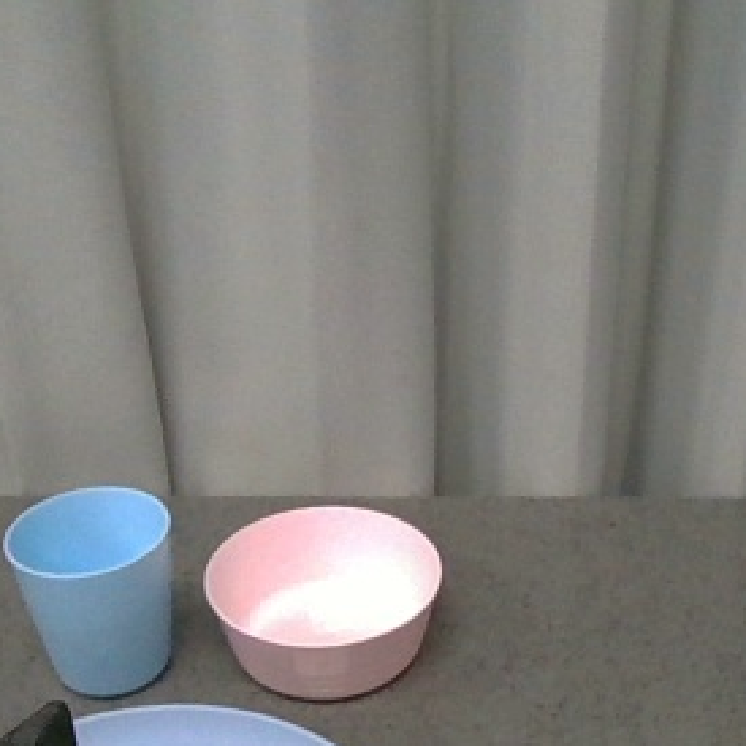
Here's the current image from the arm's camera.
(1) To be horizontally centred in the wrist-camera photo, does the cup at column 90, row 549 need to move right or left?
Solution: right
(2) Is the bowl at column 318, row 590 too big across to fit between gripper fingers set to 3 in?
Solution: yes
(3) Based on the image, is the cup at column 90, row 549 less than 2 in across?
Solution: no
(4) Is the bowl at column 318, row 590 to the left or right of the cup at column 90, row 549 in the image?
Solution: right
